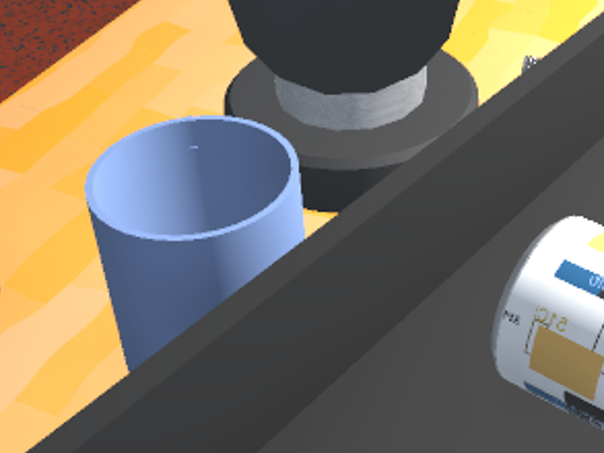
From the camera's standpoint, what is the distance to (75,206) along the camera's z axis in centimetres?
58.8

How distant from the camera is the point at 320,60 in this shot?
1.702 ft

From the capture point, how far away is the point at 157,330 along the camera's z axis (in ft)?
1.46

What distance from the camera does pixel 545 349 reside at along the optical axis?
0.41m

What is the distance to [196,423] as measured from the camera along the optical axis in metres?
0.41

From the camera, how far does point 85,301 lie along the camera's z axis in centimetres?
53.0
